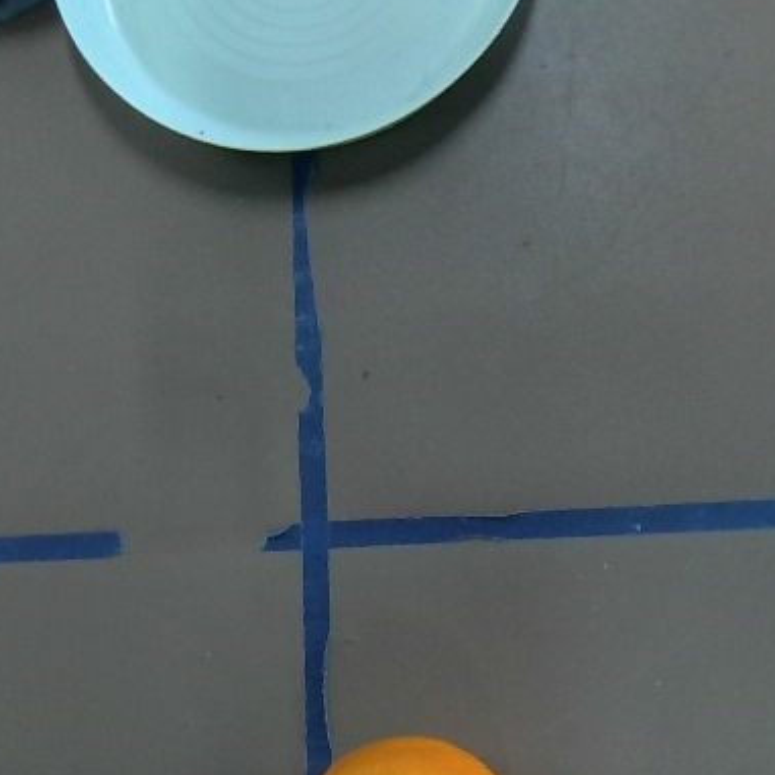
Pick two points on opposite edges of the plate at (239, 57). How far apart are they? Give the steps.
Physical span ≈ 14.3 cm
Edges: (86, 60), (474, 60)
Span in pixels = 474 - 86 = 388 px
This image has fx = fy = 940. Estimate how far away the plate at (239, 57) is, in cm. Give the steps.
Distance = focal length · physical span / span in pixels = 940 · 14.3 / 388 = 34.6 cm
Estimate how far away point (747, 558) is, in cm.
32.2
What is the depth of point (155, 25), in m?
0.36
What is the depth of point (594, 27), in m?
0.35
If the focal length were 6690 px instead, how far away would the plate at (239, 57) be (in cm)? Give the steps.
Distance = focal length · physical span / span in pixels = 6690 · 14.3 / 388 = 246.6 cm
